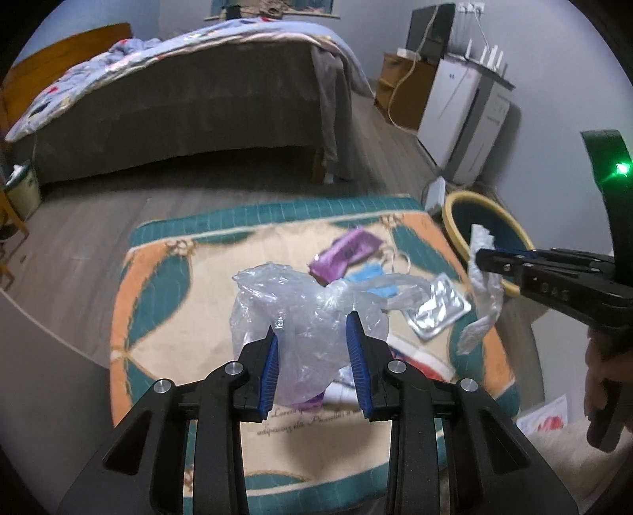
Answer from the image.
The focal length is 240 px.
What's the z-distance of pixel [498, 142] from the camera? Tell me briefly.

The camera is 0.834 metres from pixel [498, 142].

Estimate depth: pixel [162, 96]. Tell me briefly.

0.531 metres from the camera.

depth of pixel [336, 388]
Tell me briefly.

Somewhere near 0.211 metres.

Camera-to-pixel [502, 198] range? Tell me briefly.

It's roughly 0.866 metres from the lens.

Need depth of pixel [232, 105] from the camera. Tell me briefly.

The camera is 0.586 metres from pixel [232, 105].

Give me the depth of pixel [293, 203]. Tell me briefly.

It's roughly 0.377 metres from the lens.

